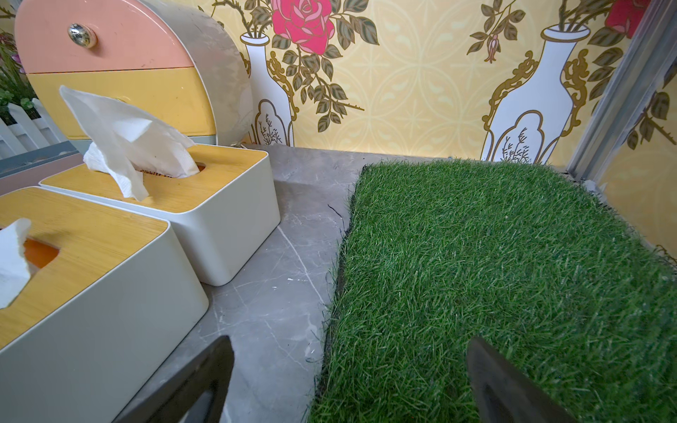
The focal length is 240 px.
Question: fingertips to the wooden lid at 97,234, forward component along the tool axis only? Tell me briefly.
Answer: It's 3.7 in.

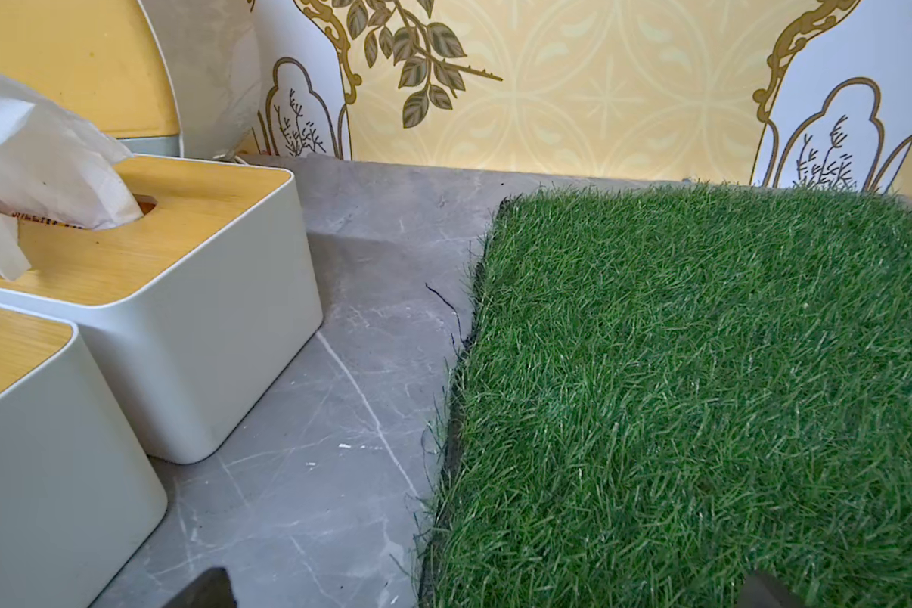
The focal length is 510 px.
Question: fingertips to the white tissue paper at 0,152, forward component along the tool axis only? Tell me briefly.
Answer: It's 5.6 in.

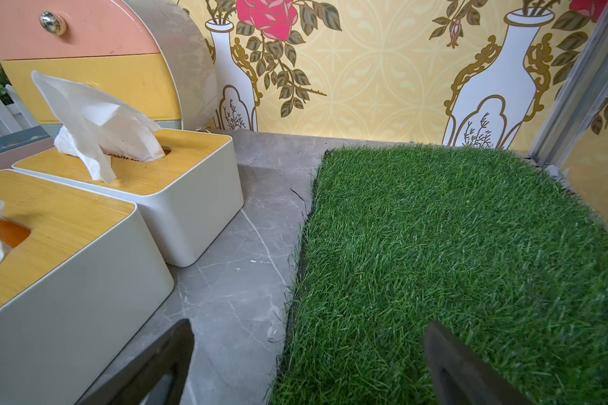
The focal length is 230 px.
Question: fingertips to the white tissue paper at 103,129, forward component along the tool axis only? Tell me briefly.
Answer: It's 6.0 in.

